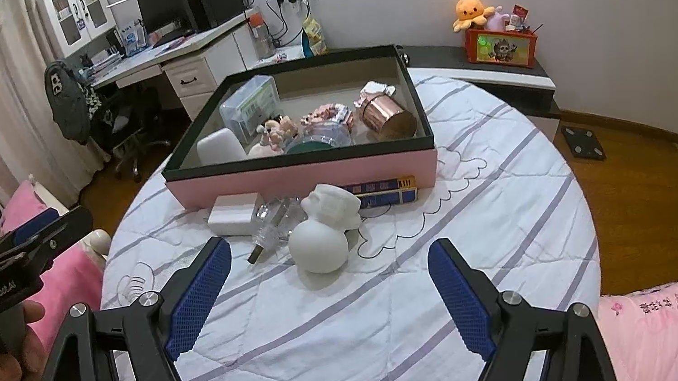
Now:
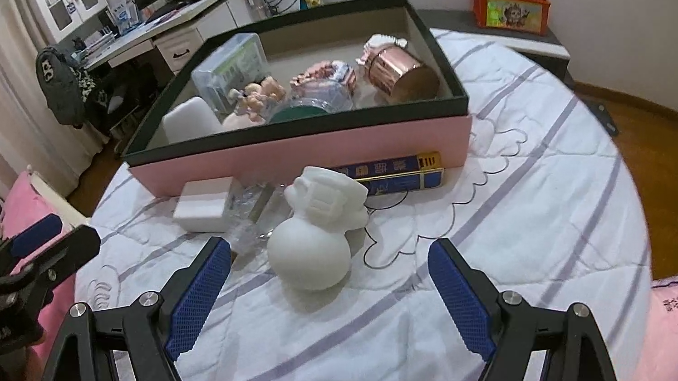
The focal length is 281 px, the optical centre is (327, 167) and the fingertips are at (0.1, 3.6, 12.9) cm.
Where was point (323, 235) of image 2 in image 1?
[330, 232]
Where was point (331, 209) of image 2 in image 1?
[335, 212]
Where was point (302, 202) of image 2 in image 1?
[315, 208]
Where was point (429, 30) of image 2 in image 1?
[412, 80]
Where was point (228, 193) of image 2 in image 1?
[254, 205]
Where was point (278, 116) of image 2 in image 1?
[294, 148]
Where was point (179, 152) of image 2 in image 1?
[211, 172]
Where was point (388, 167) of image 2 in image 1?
[376, 186]
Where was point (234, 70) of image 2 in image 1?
[255, 107]
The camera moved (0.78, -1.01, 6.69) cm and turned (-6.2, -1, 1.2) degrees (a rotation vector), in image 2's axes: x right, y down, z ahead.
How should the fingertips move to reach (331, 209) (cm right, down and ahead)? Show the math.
Same point in image 1: (335, 212)
Lens distortion: small
With the camera's turn undone = (335, 212) rotated by (6.2, 1, -1.2) degrees = (340, 181)
Disparity in y = 181 − 209 = -28 px
Pixels from centre = 181 − 167 = 14 px
Depth = (focal length × move down − pixels from centre × move ahead) / disparity = (281 × (-1.01) − 14 × 6.69) / (-28) = (-283.81 − 93.66) / (-28) = -377.47 / (-28) = 13.5 cm
Right of the camera = (x − centre x) × depth / focal length = (331 − 327) × 13.5 / 281 = 0.2 cm
Down from the camera = (y − centre y) × depth / focal length = (209 − 167) × 13.5 / 281 = 2.0 cm
From the fingertips = (right, down, depth) − fingertips = (0.2, 2.0, 13.5) − (0.1, 3.6, 12.9) = (0.1, -1.6, 0.6) cm
Is that point where the fingertips would close? maybe
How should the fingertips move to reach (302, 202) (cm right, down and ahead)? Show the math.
Same point in image 1: (315, 208)
Lens distortion: small
With the camera's turn undone = (315, 208) rotated by (6.2, 1, -1.2) degrees = (321, 177)
Disparity in y = 177 − 202 = -25 px
Pixels from centre = 177 − 167 = 10 px
Depth = (focal length × move down − pixels from centre × move ahead) / disparity = (281 × (-1.01) − 10 × 6.69) / (-25) = (-283.81 − 66.9) / (-25) = -350.71 / (-25) = 14.0 cm
Right of the camera = (x − centre x) × depth / focal length = (302 − 327) × 14.0 / 281 = -1.2 cm
Down from the camera = (y − centre y) × depth / focal length = (202 − 167) × 14.0 / 281 = 1.7 cm
From the fingertips = (right, down, depth) − fingertips = (-1.2, 1.7, 14.0) − (0.1, 3.6, 12.9) = (-1.3, -1.9, 1.1) cm
Is that point where the fingertips would close? no
